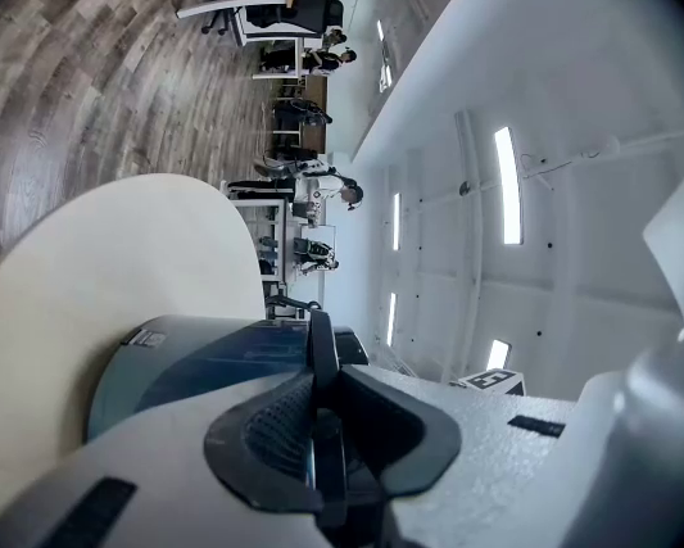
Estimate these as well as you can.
Prompt: Tell me the distance from the viewpoint to pixel (377, 331). Answer in feet. Digits only.
Response: 18.2

Prompt: Tell me the distance from the viewpoint to pixel (418, 336). Answer in feet. Digits only.
Response: 13.7

Prompt: I'd like the distance from the camera to pixel (401, 184). Answer in feet. Digits only.
Response: 15.4

Prompt: So how far away from us is pixel (436, 377) in this picture in feet? Digits only.
Response: 11.4

